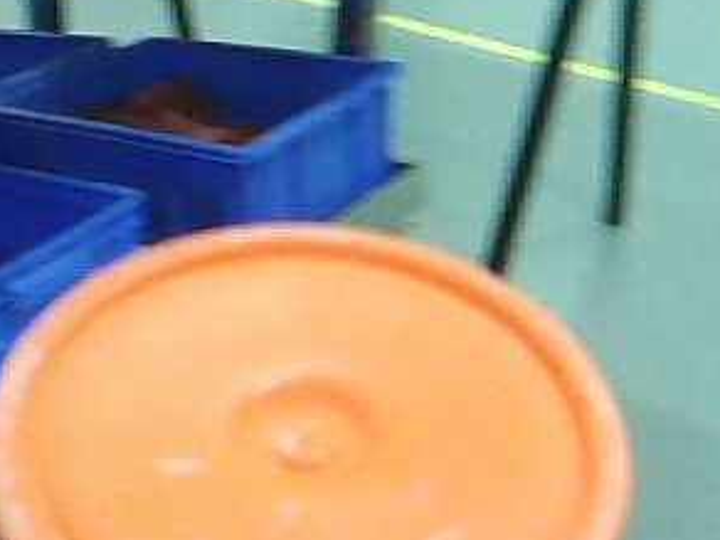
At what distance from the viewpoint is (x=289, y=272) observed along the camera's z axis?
0.100 meters

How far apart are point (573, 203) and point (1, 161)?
1.202 meters

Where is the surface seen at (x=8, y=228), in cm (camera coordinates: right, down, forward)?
(-43.1, -5.2, 148.0)

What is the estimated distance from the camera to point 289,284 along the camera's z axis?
0.100m

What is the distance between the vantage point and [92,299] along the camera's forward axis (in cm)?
9.6

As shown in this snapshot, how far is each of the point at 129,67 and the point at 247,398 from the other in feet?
6.059

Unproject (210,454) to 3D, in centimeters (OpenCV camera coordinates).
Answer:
(-1.1, 1.3, 8.7)

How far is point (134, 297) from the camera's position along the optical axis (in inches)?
3.83

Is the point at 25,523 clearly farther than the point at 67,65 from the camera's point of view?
No

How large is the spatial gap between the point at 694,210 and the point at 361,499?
244.0 cm

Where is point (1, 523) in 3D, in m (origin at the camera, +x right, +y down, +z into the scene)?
(-0.025, 0.018, 0.082)

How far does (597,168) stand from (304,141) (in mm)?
1192

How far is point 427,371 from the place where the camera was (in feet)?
0.309

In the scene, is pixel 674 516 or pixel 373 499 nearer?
pixel 373 499

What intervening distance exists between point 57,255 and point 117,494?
1192 millimetres

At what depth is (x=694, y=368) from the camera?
6.507 ft

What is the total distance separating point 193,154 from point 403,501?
140.2cm

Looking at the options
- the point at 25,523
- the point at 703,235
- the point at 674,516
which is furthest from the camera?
the point at 703,235

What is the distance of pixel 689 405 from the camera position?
190.1 centimetres

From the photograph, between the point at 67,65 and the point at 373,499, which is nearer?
the point at 373,499

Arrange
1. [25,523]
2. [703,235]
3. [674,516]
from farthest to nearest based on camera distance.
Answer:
[703,235], [674,516], [25,523]

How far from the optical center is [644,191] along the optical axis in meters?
2.502

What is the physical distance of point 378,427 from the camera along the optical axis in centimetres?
9.0
